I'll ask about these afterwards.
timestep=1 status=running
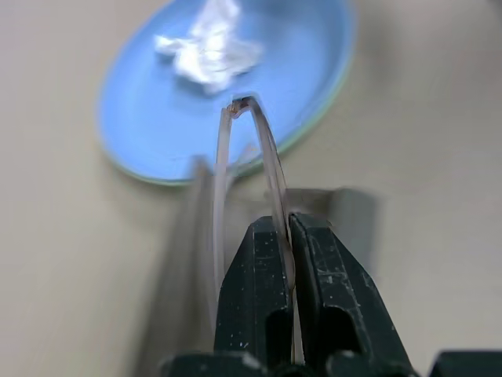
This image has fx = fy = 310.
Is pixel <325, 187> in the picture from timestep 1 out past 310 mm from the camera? Nope
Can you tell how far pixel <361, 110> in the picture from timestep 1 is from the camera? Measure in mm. ~189 mm
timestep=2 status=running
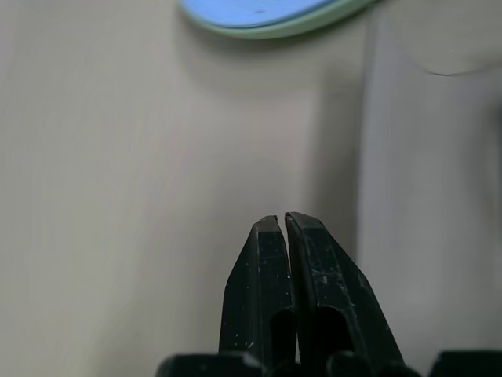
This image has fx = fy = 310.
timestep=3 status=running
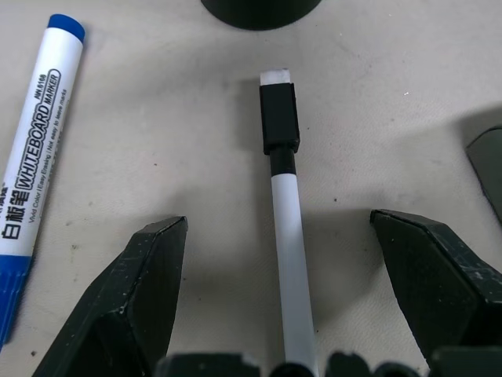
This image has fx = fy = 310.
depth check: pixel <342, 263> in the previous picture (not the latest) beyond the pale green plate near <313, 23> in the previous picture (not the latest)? Nope
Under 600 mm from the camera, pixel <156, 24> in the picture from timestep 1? Yep
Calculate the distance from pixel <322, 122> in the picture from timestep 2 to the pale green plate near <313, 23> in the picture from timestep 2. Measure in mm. ~52 mm
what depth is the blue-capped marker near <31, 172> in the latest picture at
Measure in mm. ~113 mm
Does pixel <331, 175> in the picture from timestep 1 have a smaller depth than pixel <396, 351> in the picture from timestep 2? Nope
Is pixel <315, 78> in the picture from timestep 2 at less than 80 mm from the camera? Nope
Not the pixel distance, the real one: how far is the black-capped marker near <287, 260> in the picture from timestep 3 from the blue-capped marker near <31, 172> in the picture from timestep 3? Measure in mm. ~98 mm
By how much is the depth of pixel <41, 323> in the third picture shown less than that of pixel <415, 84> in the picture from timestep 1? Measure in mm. 80 mm
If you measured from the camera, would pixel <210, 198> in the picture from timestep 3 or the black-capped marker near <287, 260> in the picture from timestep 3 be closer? The black-capped marker near <287, 260> in the picture from timestep 3
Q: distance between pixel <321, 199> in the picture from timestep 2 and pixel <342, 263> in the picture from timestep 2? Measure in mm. ~74 mm
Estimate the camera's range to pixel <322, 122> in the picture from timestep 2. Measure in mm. ~150 mm
